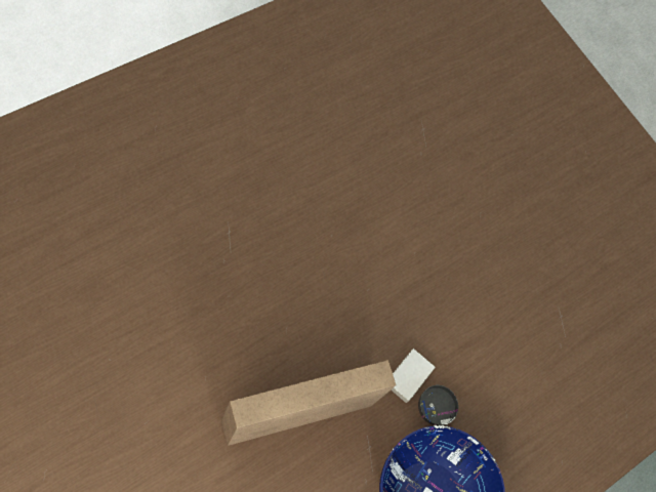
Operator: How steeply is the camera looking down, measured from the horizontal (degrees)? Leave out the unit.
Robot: 66
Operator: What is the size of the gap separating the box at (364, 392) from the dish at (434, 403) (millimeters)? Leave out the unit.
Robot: 73
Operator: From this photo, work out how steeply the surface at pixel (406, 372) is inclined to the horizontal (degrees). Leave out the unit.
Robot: 0
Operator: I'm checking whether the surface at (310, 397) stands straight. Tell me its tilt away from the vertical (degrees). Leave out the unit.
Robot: 90
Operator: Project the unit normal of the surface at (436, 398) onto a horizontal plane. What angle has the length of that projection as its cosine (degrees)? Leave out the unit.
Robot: 90
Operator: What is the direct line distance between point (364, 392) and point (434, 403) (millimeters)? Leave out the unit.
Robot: 204
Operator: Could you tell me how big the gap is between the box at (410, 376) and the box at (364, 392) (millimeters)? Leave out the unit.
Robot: 31
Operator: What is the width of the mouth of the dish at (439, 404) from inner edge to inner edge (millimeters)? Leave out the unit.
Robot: 58
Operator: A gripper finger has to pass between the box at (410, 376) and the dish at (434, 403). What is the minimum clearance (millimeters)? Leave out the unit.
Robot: 9
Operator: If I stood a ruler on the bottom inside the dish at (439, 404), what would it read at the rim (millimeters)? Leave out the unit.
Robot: 11
